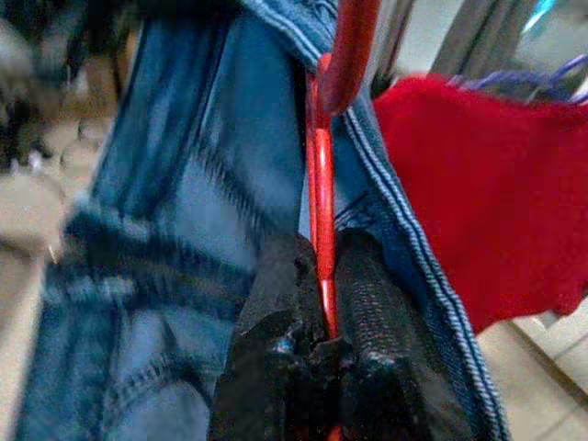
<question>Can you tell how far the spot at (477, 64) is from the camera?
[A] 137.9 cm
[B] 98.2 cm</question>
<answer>B</answer>
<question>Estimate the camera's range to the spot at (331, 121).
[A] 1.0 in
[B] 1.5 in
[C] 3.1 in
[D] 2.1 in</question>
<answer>C</answer>
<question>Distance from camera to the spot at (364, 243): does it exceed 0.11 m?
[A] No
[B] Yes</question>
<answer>A</answer>
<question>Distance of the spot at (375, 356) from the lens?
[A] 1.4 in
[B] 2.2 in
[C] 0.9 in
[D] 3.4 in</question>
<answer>B</answer>
